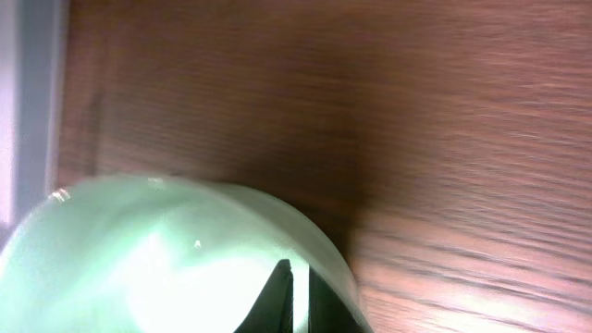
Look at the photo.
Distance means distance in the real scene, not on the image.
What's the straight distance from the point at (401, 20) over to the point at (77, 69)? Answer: ~13.0 centimetres
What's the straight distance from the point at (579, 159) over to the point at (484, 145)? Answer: ~2.5 centimetres
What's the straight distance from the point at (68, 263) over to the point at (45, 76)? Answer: ~8.1 centimetres
